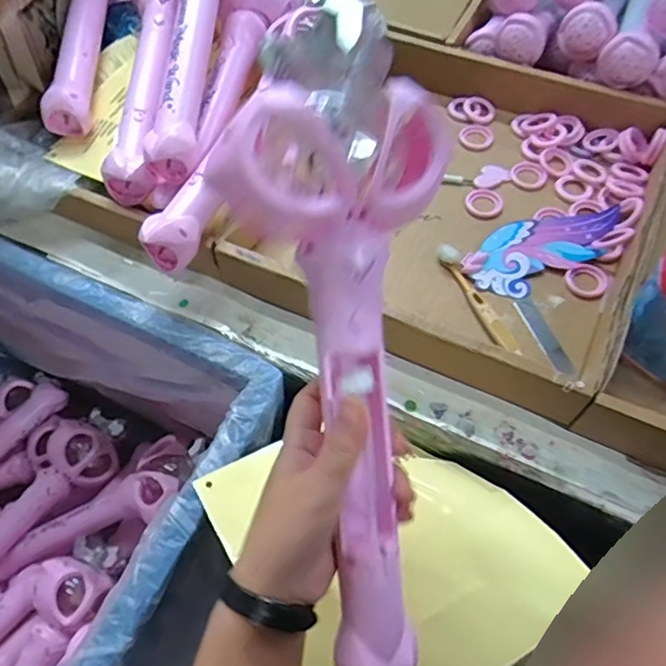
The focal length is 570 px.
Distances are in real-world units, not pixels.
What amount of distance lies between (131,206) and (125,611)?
1.184 feet

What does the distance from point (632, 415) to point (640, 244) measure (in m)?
0.186

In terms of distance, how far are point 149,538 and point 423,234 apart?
0.389 meters

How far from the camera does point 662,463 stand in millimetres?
455

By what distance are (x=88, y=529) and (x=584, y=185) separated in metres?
0.697

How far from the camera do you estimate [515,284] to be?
21.85 inches

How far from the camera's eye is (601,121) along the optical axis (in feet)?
2.250

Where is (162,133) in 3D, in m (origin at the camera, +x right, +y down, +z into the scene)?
(-0.153, -0.176, 0.513)

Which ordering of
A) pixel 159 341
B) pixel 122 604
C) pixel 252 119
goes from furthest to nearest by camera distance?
pixel 159 341 > pixel 122 604 > pixel 252 119

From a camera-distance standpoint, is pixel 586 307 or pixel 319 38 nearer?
pixel 319 38

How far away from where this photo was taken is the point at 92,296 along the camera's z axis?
1.725 ft

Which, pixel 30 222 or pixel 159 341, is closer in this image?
pixel 159 341

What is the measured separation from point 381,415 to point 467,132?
1.538ft

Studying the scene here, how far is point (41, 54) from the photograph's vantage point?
624 mm

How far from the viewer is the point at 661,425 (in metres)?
0.425

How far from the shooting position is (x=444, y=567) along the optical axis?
402mm

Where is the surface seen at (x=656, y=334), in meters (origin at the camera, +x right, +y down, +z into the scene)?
(0.257, 0.002, 0.465)

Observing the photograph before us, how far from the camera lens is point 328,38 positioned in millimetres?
287

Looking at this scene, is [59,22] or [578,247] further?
[59,22]

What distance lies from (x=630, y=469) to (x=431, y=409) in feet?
0.540

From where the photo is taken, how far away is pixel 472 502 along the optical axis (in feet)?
1.405

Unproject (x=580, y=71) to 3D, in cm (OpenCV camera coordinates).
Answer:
(27.6, -29.1, 67.2)

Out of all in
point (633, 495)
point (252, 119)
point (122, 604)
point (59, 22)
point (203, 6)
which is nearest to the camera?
point (252, 119)
